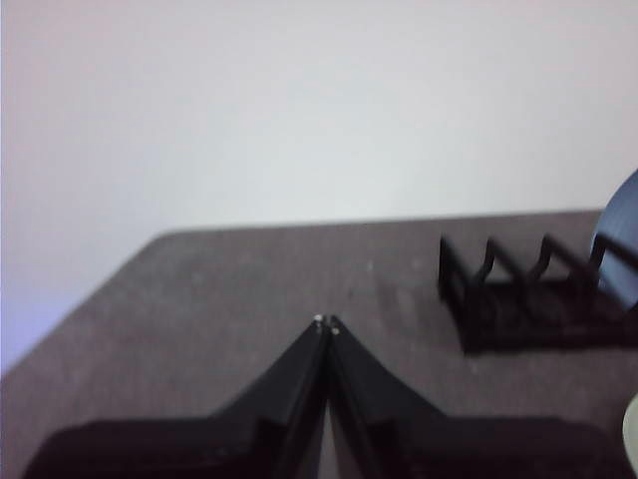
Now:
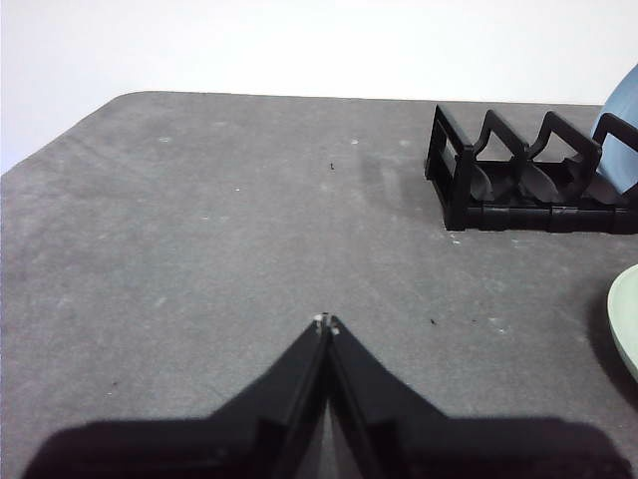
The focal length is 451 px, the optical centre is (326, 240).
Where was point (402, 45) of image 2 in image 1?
[405, 174]
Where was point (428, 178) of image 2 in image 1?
[441, 300]
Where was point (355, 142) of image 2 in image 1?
[370, 267]
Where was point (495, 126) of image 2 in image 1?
[497, 253]
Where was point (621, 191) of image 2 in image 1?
[627, 306]
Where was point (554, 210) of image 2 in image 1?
[564, 331]
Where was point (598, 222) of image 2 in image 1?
[609, 339]
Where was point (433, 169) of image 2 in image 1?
[445, 292]
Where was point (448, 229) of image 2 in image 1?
[465, 354]
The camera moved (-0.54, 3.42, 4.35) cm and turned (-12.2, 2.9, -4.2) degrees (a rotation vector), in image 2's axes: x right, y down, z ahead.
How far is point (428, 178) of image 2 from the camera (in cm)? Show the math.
Match in image 1: (441, 300)
Lens distortion: small
With the camera's turn undone = (441, 300) rotated by (12.2, -2.9, 4.2) degrees = (415, 211)
Shift in y = 211 - 178 = 33 px
Pixels from centre = 211 - 240 = -29 px
Depth = (focal length * move down - pixels from centre * move ahead) / shift = (451 * 3.42 - (-29) * 4.35) / 33 = (1542.42 - (-126.15)) / 33 = 1668.57 / 33 = 50.6 cm
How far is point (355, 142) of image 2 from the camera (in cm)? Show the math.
Match in image 1: (370, 267)
Lens distortion: small
With the camera's turn undone = (370, 267) rotated by (12.2, -2.9, 4.2) degrees = (349, 173)
Shift in y = 173 - 142 = 31 px
Pixels from centre = 173 - 240 = -67 px
Depth = (focal length * move down - pixels from centre * move ahead) / shift = (451 * 3.42 - (-67) * 4.35) / 31 = (1542.42 - (-291.45)) / 31 = 1833.87 / 31 = 59.2 cm
